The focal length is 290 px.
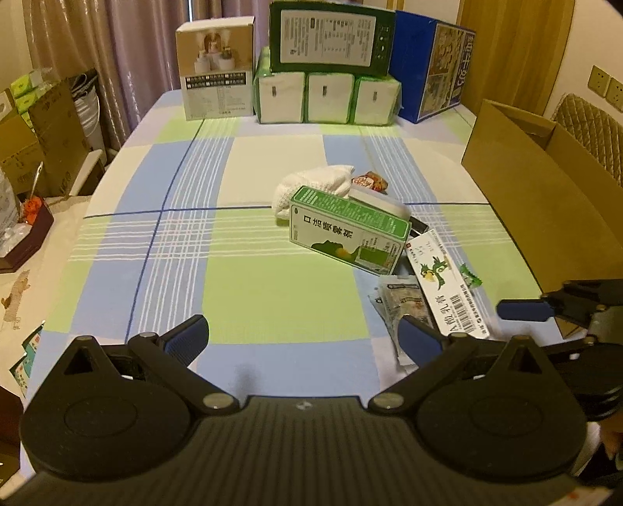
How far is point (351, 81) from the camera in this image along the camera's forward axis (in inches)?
16.86

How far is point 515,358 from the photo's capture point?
0.224 ft

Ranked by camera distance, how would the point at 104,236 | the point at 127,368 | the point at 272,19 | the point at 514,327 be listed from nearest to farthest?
1. the point at 127,368
2. the point at 514,327
3. the point at 104,236
4. the point at 272,19

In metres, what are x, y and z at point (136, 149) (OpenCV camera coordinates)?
(-0.290, -0.168, 0.422)

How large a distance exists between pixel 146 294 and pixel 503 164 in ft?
1.548

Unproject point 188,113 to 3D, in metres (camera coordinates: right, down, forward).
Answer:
(-0.215, -0.248, 0.473)

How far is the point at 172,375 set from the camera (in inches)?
2.68

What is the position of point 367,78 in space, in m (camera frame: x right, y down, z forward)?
(0.109, -0.286, 0.428)

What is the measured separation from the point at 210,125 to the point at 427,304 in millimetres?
452

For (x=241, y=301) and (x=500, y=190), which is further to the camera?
(x=500, y=190)

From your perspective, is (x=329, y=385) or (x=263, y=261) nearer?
(x=329, y=385)

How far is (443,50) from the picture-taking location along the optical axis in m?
0.425

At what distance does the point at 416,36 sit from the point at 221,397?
22.97 inches

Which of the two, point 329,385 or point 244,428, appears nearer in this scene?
point 244,428

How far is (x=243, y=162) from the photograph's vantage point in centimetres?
40.2

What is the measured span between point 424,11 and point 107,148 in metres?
1.648

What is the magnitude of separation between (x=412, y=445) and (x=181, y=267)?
279 mm

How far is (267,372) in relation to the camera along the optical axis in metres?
0.216

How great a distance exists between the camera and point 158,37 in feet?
3.325

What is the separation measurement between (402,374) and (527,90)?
3.323 ft

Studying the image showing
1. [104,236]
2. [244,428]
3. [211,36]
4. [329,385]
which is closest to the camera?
[244,428]

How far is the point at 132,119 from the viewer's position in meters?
1.290

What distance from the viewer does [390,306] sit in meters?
0.237
